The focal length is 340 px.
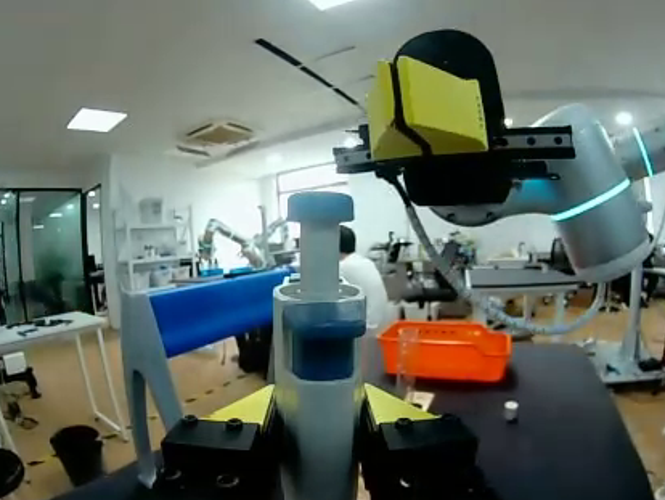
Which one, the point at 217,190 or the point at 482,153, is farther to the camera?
the point at 217,190

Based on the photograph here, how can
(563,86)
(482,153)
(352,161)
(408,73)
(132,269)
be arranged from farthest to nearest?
1. (132,269)
2. (563,86)
3. (352,161)
4. (482,153)
5. (408,73)

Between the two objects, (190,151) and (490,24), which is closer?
(490,24)

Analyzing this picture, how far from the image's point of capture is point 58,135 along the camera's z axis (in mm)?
3048

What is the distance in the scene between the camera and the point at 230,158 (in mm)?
5089

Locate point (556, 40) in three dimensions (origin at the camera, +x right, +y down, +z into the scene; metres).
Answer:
(1.932, -1.791, 2.031)

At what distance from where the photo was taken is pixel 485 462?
36.8 cm

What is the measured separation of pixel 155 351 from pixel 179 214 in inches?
210.64

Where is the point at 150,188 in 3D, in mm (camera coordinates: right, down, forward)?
(-2764, -954, 4620)

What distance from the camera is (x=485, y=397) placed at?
55.7cm

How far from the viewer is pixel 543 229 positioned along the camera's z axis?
4.591 m

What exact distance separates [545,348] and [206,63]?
3.006 m

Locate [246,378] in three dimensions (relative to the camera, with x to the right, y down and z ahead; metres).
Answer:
(-0.681, 1.028, 2.533)

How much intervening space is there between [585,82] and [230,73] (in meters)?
3.705

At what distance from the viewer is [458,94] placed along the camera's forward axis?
93 mm

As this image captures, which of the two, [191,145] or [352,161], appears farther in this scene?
[191,145]

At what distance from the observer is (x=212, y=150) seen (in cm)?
490.6

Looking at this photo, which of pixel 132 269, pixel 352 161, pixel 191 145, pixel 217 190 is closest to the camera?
pixel 352 161

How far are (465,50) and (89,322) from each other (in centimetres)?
191.1

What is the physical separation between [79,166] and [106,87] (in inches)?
112.31

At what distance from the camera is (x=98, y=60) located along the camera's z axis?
194.9 cm

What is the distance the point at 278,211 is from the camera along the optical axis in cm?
648.5

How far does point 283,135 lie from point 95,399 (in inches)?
158.92
